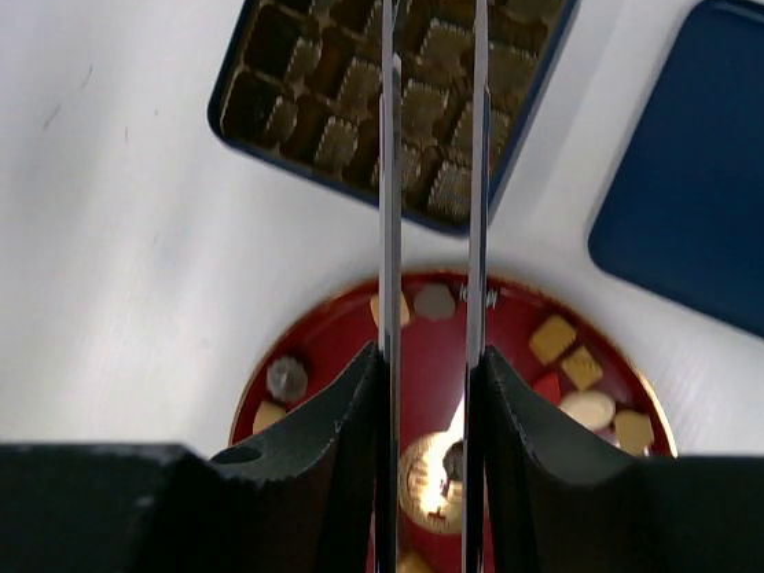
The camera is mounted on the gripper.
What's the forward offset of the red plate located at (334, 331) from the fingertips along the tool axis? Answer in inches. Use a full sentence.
The fingertips would come level with the red plate after a forward move of 5.4 inches.
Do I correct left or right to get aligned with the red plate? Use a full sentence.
With the gripper as reference, the red plate sits to the left.
